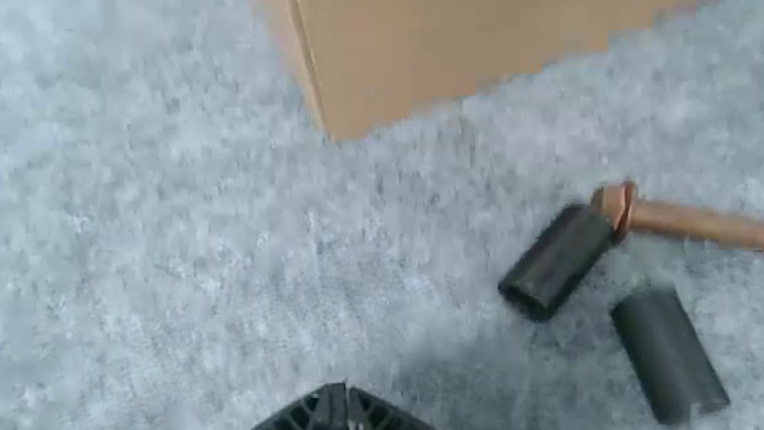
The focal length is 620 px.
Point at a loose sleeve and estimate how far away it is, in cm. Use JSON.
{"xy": [666, 354], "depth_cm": 16.0}
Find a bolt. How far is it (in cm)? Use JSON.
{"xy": [698, 223], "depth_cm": 18.2}
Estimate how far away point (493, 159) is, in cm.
20.9
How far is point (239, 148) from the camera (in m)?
0.22
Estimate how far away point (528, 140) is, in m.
0.21
